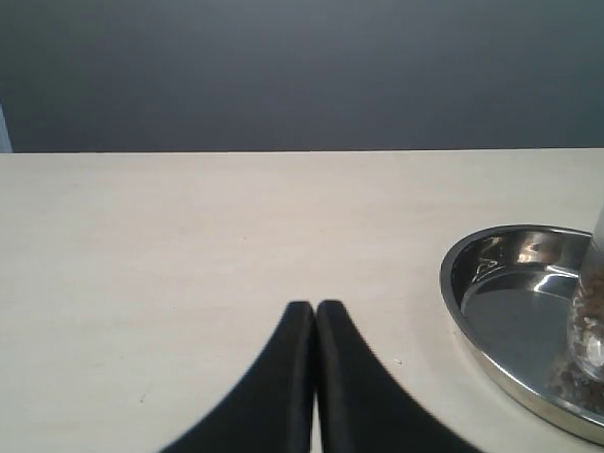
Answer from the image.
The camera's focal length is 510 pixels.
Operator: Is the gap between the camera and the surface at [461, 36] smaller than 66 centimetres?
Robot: no
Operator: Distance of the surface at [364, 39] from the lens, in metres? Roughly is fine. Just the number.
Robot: 0.96
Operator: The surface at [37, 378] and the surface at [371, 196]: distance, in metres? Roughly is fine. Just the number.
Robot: 0.39
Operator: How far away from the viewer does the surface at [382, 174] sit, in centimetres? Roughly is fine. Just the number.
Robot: 66
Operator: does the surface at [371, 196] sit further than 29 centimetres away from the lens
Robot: yes
